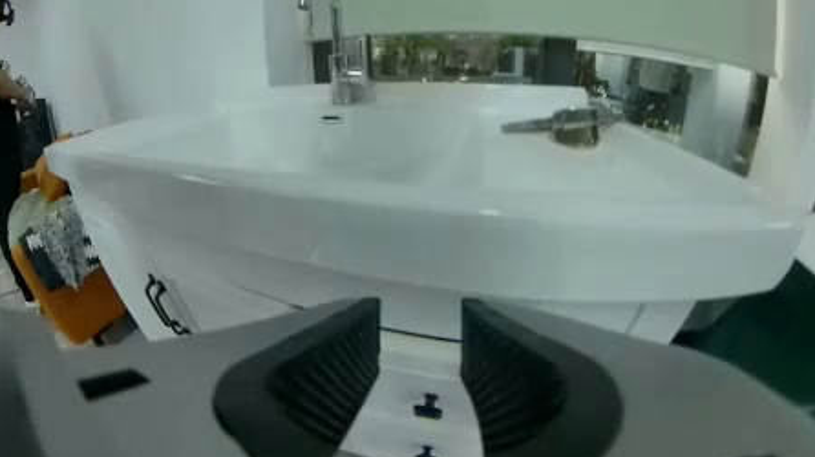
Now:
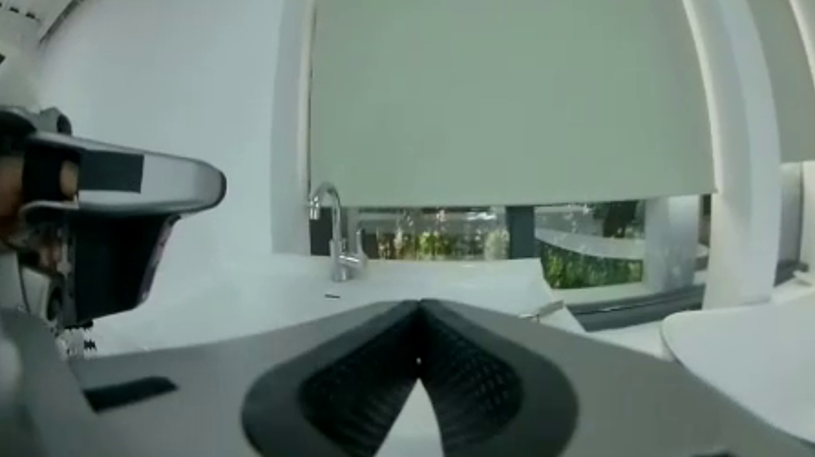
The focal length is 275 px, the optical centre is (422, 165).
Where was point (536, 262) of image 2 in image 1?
[577, 90]
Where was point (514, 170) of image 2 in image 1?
out of view
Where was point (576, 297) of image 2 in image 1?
hidden
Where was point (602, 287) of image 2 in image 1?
hidden
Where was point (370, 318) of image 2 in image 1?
on the gripper
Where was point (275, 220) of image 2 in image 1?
[271, 53]
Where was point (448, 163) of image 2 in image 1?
out of view
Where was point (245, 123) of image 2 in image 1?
out of view
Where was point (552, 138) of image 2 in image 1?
out of view
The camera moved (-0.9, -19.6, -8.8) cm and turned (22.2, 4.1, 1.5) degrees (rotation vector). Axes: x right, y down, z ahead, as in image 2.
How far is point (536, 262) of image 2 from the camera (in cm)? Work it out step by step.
Same point in image 1: (577, 90)
Lens distortion: too large to triangulate
Depth by eye ~ 65.4 cm
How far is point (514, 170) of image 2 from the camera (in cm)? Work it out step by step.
Same point in image 1: out of view, so can't triangulate
Depth by eye ~ 85.4 cm
